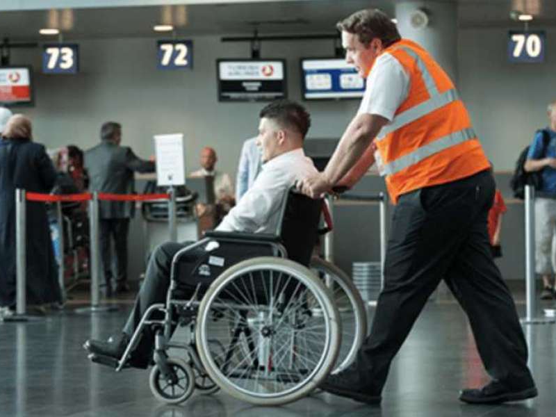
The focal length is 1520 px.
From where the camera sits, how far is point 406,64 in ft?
19.3

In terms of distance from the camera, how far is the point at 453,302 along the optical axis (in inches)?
525

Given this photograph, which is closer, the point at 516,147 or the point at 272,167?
the point at 272,167

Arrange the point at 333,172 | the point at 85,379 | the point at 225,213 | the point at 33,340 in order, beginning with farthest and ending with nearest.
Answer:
the point at 225,213 → the point at 33,340 → the point at 85,379 → the point at 333,172

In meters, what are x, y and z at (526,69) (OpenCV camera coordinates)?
(2.92, -1.64, 17.92)

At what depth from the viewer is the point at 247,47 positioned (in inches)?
720

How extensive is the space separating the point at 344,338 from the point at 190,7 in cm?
746

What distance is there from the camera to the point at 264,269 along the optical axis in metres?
5.88

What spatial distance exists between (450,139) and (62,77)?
13191mm

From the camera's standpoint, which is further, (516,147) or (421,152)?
(516,147)

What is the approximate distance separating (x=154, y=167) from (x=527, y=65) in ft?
16.2

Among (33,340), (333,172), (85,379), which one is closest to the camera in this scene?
(333,172)

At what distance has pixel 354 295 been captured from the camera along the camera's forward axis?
634 centimetres

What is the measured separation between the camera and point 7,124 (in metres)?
11.4

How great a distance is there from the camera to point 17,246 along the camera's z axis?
11541 mm

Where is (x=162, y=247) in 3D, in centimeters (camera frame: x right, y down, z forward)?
(-47, 16, 618)

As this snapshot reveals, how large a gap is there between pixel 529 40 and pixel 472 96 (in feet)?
5.07

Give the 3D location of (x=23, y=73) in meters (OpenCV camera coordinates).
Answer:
(-3.06, -1.62, 18.15)

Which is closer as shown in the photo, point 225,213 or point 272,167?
point 272,167

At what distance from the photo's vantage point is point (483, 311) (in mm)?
6014

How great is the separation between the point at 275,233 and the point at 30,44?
12.3m

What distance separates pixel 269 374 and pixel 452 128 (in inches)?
47.3

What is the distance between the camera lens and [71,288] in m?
15.1
